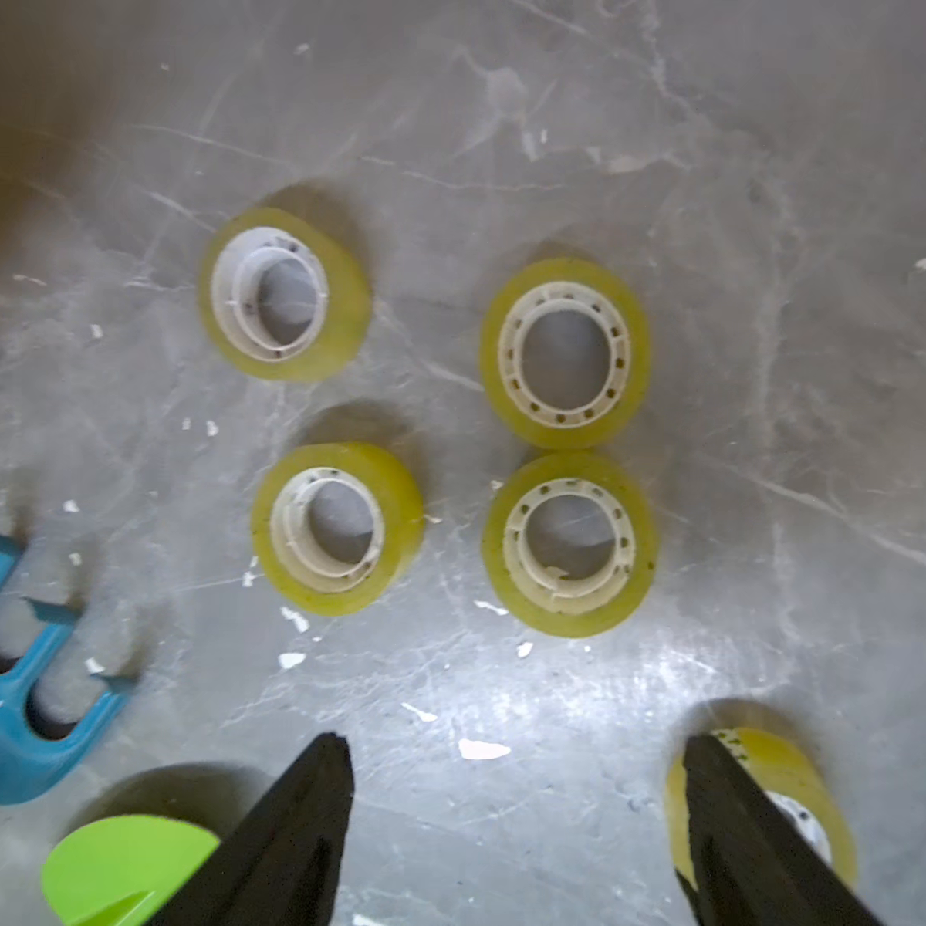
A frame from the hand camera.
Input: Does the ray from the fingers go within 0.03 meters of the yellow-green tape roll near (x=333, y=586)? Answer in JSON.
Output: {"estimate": false}
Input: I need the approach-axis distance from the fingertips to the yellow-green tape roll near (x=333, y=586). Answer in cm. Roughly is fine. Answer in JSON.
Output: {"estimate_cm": 6}
